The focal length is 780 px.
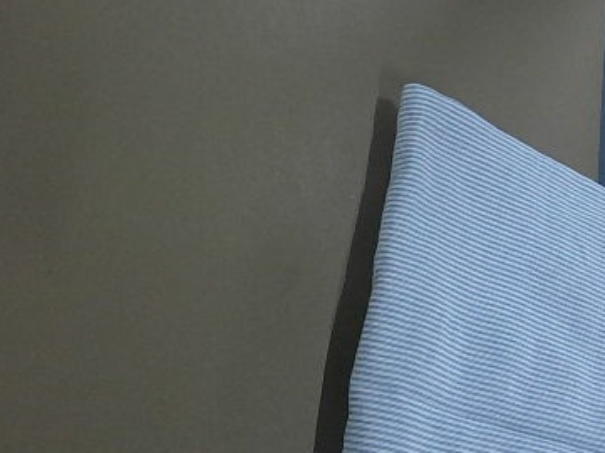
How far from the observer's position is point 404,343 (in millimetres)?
321

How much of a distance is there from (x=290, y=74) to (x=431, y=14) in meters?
0.090

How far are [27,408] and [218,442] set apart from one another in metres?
0.067

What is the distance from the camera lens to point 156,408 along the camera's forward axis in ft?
0.905

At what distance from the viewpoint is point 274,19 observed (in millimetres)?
327

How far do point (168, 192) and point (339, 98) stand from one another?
0.297 feet

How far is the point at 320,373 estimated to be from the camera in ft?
1.016

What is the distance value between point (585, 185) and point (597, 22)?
0.334 feet

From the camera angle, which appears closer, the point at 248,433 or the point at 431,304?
the point at 248,433

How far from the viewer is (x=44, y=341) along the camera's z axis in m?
0.262

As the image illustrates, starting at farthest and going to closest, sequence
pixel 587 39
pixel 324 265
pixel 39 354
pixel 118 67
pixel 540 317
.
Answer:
1. pixel 587 39
2. pixel 540 317
3. pixel 324 265
4. pixel 118 67
5. pixel 39 354

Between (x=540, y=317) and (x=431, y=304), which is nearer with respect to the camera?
(x=431, y=304)

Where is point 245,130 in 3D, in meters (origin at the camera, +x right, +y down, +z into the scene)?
(-0.023, -0.039, 0.311)

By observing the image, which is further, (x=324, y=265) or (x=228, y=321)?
(x=324, y=265)

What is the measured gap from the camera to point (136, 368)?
27.4 centimetres

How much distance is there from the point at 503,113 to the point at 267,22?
13.2cm

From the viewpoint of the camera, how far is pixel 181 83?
0.988ft

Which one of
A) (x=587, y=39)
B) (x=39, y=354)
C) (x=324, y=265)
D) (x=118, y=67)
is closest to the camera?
(x=39, y=354)

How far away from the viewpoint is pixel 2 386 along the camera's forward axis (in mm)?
253

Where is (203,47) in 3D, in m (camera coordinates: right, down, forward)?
(-0.039, -0.071, 0.308)

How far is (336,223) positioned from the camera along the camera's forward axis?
12.81 inches

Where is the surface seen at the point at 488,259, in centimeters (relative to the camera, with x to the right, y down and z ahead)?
(8.5, 1.5, 35.5)

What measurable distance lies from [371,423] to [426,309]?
5.4 cm
